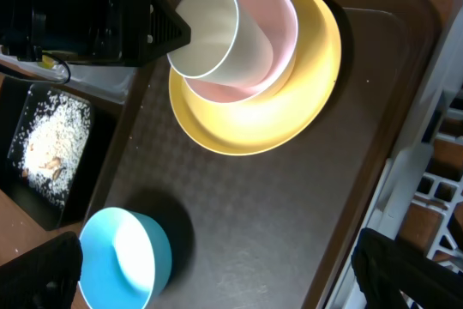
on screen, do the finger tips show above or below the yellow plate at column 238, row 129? below
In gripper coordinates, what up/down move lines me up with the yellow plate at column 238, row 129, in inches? down by 1.1 inches
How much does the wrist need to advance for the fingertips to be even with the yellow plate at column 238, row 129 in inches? 8.2 inches
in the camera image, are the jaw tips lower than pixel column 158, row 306 no
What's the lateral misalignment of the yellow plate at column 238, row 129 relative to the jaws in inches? right by 1.0 inches
